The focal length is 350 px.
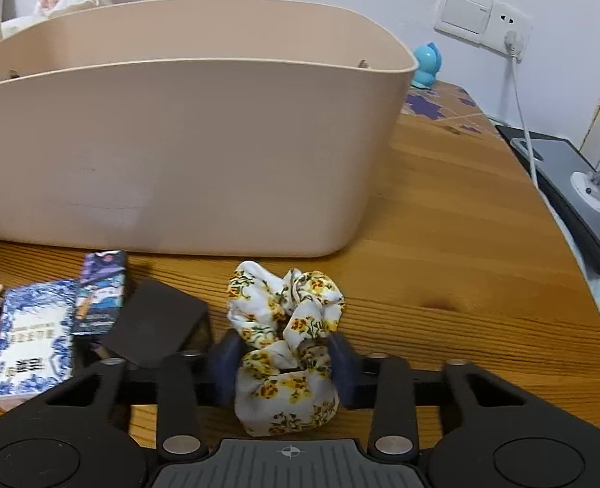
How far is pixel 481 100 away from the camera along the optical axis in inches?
21.52

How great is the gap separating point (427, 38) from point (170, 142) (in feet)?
1.726

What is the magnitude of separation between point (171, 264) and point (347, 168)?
0.111m

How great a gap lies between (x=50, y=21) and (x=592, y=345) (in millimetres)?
515

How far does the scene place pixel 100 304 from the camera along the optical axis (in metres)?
0.145

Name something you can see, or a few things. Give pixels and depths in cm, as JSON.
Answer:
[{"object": "white floral fabric scrunchie", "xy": [285, 345], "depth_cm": 12.3}, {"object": "big beige plastic tub", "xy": [167, 135], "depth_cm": 13.0}]

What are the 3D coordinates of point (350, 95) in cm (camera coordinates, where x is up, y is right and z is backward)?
(5.5, 1.9, -12.5)

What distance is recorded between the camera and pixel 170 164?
142mm

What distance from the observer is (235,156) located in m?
0.142

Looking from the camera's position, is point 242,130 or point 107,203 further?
point 107,203

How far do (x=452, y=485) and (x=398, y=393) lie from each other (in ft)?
0.105

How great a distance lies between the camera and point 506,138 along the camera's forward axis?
0.496 metres

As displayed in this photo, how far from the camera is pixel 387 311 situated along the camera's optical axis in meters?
0.192

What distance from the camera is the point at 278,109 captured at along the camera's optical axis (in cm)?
12.6

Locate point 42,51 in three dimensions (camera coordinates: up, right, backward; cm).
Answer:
(17.9, -23.3, -23.1)

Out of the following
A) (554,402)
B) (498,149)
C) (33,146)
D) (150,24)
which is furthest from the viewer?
(498,149)

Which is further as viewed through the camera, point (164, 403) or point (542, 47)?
point (542, 47)

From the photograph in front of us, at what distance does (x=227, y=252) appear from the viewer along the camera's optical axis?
192 mm
